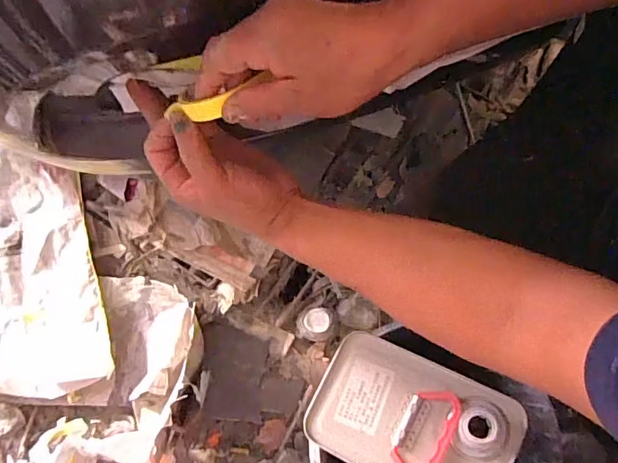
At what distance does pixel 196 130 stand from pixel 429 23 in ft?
0.66

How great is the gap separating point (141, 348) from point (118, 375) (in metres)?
0.05

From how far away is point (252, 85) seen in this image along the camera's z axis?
0.38 metres

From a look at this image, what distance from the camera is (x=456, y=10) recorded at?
323 mm

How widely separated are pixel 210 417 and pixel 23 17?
1.840ft

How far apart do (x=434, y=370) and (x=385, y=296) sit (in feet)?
0.30

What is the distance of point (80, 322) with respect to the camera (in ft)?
2.63

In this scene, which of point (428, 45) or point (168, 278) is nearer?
point (428, 45)

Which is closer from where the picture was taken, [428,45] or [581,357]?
[581,357]

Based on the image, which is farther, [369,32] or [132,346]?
[132,346]

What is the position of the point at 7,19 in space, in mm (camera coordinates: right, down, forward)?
(-311, -218, 563)

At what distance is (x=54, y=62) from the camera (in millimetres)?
596

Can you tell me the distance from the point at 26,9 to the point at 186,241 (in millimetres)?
368

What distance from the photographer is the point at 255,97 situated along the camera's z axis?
375 millimetres

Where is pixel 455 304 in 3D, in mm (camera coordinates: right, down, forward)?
(111, 56, 352)

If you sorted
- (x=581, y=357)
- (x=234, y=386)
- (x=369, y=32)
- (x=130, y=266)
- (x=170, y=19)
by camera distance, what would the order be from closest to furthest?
(x=581, y=357) → (x=369, y=32) → (x=170, y=19) → (x=234, y=386) → (x=130, y=266)

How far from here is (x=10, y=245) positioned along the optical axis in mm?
860

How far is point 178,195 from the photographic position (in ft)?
1.48

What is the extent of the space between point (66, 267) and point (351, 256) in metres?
0.61

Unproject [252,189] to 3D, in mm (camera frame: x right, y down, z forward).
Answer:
(-47, -35, 429)

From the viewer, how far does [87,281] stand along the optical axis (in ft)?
2.70

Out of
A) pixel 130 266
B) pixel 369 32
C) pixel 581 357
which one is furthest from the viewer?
pixel 130 266

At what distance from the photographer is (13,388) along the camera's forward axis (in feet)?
2.49
